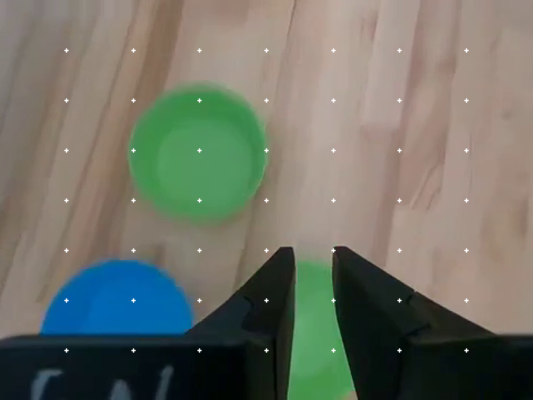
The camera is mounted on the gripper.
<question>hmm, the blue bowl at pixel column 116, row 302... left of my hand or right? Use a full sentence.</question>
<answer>To line up with the blue bowl at pixel column 116, row 302, the gripper must shift left.</answer>
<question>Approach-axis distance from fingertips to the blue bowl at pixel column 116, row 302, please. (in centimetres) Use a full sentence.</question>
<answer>In the pointing direction, the distance still to close between the jaws and the blue bowl at pixel column 116, row 302 is 17.4cm.</answer>
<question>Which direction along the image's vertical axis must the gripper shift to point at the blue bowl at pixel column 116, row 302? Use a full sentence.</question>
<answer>To aim directly at the blue bowl at pixel column 116, row 302, the end effector must shift, in its own camera frame, down.</answer>
